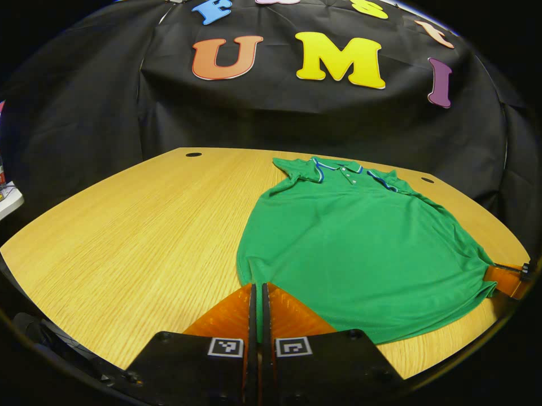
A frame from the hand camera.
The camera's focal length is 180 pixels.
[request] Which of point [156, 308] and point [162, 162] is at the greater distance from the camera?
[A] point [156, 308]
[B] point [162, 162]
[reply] [B] point [162, 162]
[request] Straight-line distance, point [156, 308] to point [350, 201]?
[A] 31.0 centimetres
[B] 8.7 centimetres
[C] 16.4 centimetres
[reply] [A] 31.0 centimetres
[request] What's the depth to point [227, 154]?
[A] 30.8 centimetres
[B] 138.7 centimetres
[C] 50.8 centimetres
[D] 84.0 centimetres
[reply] [C] 50.8 centimetres
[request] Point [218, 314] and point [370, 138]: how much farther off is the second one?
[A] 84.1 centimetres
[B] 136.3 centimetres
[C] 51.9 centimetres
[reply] [C] 51.9 centimetres
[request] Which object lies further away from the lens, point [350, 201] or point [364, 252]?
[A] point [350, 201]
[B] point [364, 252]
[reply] [A] point [350, 201]
